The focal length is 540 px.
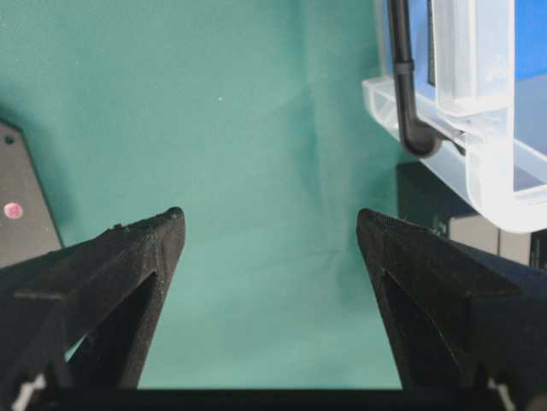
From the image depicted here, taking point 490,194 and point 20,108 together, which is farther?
point 20,108

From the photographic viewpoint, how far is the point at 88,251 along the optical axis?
0.121 m

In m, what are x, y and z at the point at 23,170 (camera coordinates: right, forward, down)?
(-0.147, 0.332, -0.019)

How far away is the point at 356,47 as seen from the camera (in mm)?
343

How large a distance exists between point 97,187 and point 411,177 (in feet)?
0.687

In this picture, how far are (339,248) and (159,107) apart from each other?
169 mm

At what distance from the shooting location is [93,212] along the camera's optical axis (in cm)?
35.7

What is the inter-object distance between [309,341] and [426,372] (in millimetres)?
328

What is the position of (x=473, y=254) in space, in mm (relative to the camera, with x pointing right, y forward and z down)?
(44, 115, 11)

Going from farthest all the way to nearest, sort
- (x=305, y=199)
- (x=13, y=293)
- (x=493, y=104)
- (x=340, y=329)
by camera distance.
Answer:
(x=340, y=329)
(x=305, y=199)
(x=493, y=104)
(x=13, y=293)

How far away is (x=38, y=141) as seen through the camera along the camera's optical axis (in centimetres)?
33.1

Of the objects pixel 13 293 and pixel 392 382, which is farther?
pixel 392 382

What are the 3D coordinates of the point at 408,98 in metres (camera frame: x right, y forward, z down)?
(0.071, 0.266, -0.051)

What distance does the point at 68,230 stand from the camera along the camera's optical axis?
0.358 m

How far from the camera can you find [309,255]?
40.6 cm

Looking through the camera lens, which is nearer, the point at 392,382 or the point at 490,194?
the point at 490,194

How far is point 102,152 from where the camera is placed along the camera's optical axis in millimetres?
342

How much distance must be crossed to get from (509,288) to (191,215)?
291 millimetres

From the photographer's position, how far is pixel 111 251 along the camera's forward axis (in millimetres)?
121

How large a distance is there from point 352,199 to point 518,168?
0.142 meters

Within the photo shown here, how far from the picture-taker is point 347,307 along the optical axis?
0.434m

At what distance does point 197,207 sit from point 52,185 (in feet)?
0.307

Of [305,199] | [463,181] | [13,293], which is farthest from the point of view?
[305,199]
